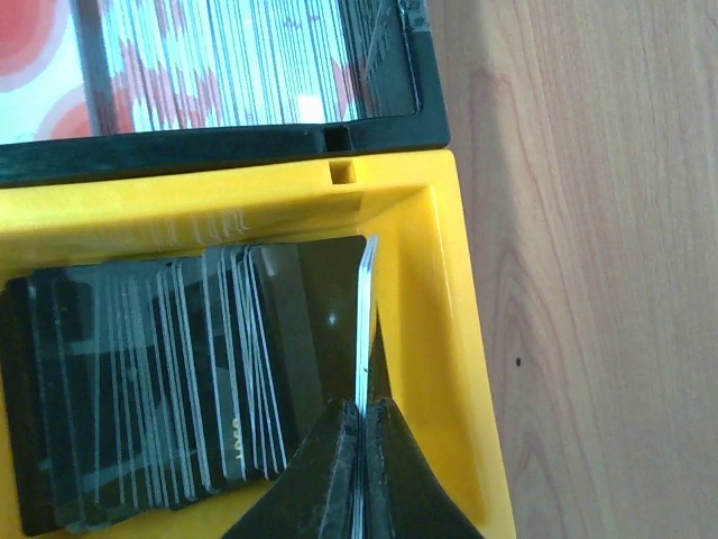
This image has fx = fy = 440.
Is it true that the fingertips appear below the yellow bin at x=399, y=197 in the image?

Yes.

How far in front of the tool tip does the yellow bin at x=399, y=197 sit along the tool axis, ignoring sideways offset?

Close to 2.3 in.

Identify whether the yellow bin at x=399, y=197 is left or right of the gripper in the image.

Going by the photo, right.

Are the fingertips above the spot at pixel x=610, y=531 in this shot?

Yes.

